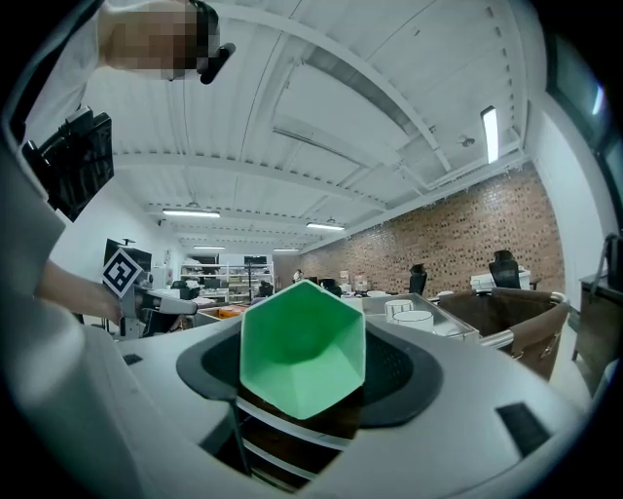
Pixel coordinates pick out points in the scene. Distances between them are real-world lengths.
Going straight from pixel 335,190 to pixel 404,275 covers 7.7 ft.
The photo places pixel 203,319 at a depth of 1.3 ft.
Of pixel 441,254 and pixel 402,243, the more remote from the camera is pixel 402,243.
Pixel 335,190 sits 8.6 ft from the camera.
From where the picture was taken, pixel 232,200 is about 8.9 ft away.
Seen from the camera, pixel 262,162 lies at a depth of 6.3 ft.
